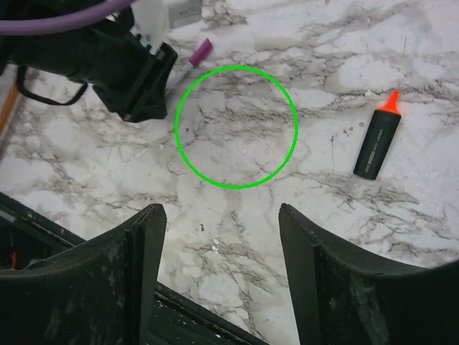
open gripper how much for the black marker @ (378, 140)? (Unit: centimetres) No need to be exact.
The black marker @ (378, 140): about 3 cm.
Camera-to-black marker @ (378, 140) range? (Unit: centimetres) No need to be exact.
Maybe 30 cm.
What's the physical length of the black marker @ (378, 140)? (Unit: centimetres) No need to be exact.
Looks like 10 cm.
